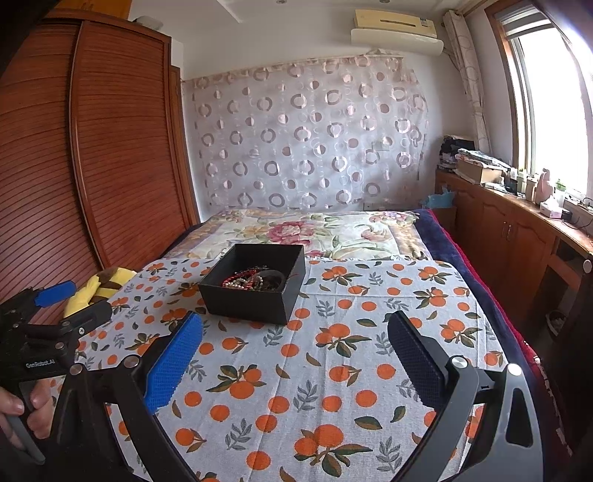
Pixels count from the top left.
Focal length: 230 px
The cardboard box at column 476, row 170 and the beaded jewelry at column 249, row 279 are 1.723 metres apart.
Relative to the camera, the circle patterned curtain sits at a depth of 1.841 metres.
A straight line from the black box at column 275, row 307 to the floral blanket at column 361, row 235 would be 0.944 metres long.
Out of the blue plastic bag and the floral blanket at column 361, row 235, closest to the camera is the floral blanket.
